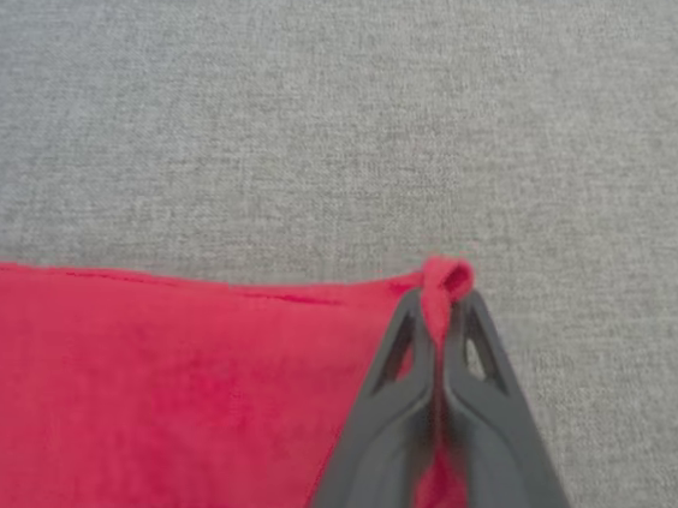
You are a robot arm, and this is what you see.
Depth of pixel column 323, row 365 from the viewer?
13.6 cm.

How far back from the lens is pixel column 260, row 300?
14.7 cm.

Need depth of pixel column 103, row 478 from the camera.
13.3 cm.

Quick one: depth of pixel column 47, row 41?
19.7 cm.

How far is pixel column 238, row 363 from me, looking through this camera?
14.0 cm.

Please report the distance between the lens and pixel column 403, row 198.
15.9 cm.

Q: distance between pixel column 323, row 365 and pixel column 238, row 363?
1.9 cm.

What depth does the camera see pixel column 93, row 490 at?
13.2 cm.

